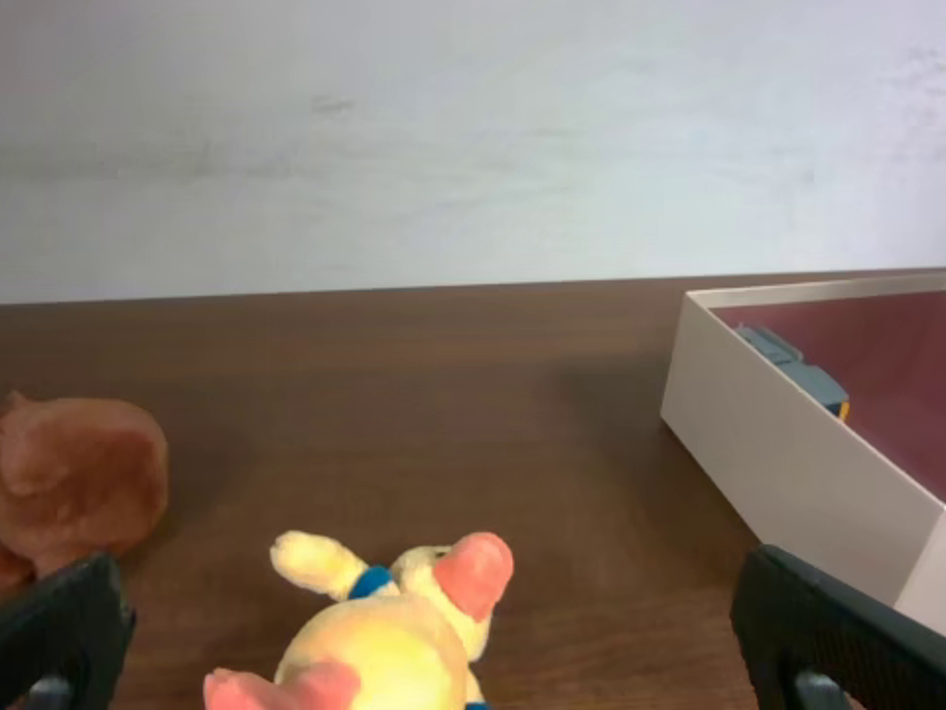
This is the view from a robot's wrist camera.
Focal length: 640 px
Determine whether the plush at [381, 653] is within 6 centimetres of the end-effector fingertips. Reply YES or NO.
NO
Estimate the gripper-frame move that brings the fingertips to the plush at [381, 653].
left: 1.7 centimetres; down: 10.3 centimetres; forward: 7.0 centimetres
